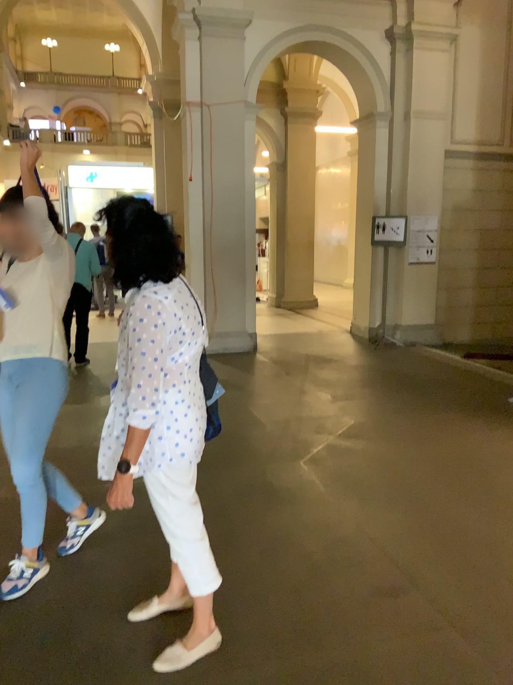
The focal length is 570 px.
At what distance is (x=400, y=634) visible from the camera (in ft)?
7.10

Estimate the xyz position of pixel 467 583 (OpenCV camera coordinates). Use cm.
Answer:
(92, 106, 249)

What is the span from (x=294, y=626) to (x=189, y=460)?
0.83 meters

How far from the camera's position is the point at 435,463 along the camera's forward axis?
3.82 m

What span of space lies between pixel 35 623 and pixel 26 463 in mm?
635

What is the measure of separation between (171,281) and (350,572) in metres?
1.59

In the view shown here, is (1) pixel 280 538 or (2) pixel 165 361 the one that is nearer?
(2) pixel 165 361

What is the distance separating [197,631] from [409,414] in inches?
124

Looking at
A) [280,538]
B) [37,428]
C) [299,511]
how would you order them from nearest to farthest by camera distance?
[37,428] < [280,538] < [299,511]

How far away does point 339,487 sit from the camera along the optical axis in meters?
3.46

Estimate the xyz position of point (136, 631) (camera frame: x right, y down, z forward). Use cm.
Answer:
(-46, 111, 217)

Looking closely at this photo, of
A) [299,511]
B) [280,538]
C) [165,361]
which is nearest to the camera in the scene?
[165,361]

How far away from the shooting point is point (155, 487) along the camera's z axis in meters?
1.92

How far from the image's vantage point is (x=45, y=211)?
7.36ft

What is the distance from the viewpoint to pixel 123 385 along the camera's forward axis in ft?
5.86

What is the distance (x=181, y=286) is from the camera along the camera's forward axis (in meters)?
1.89

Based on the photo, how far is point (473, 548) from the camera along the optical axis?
2762 millimetres

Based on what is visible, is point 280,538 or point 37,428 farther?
point 280,538

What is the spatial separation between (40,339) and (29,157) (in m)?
0.72

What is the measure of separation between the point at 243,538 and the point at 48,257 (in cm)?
165

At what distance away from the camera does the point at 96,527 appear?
9.71 ft

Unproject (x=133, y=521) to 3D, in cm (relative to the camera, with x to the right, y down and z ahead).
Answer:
(-67, 98, 309)

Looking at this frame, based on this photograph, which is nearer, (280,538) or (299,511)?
(280,538)
